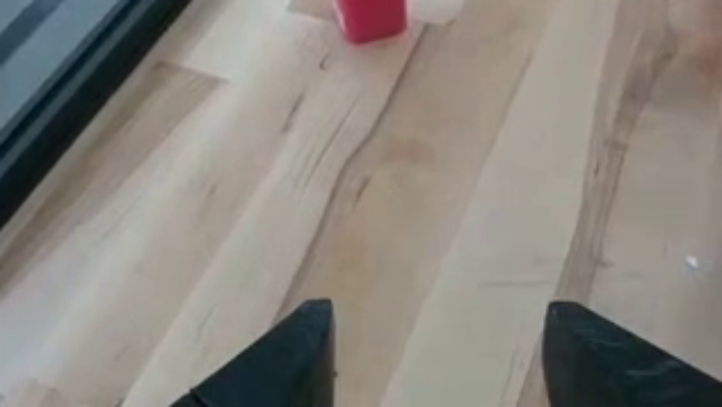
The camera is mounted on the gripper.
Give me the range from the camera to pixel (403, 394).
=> 0.262 meters
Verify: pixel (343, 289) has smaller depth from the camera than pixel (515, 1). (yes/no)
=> yes
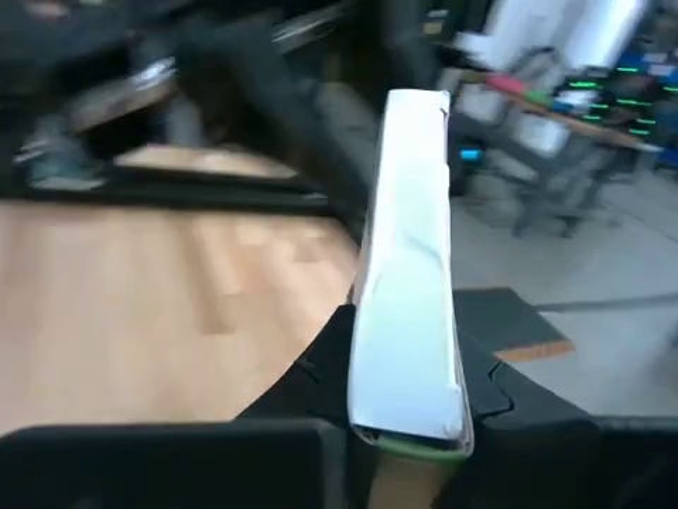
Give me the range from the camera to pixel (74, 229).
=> 0.434 meters
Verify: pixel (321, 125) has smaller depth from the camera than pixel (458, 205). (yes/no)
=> yes
